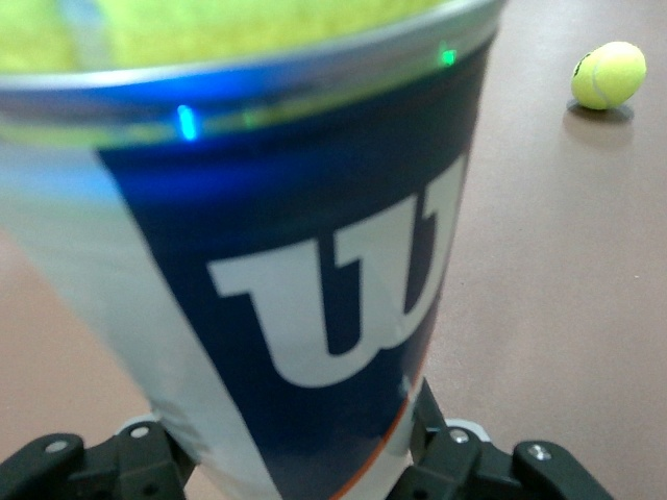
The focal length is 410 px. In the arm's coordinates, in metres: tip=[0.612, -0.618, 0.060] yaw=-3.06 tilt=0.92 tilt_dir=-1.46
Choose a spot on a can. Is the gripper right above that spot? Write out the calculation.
Can: pixel (303, 281)
Where the gripper would land: (323, 463)
Offset right in the image: about 0.012 m (measured in the arm's xy plane; from this camera angle, the point appears left of the landing spot)
Offset up in the image: about -0.037 m (measured in the arm's xy plane; from this camera angle, the point appears above the landing spot)
Image right, in the arm's axes = (cos(yaw), sin(yaw)) = (cos(-3.06), sin(-3.06)) = (-0.997, -0.082)
Image up, in the arm's axes = (-sin(yaw), cos(yaw)) = (0.082, -0.997)
Move = offset right * image right + offset up * image up = 0.012 * (-0.997, -0.082) + (-0.037) * (0.082, -0.997) = (-0.015, 0.036) m
Goal = tip + move = (0.612, -0.618) + (-0.015, 0.036) = (0.597, -0.582) m
Length of the move = sqrt((-0.015)^2 + 0.036^2) = 0.039 m
Lined up (within 0.02 m)? 0.039 >= 0.02, so no
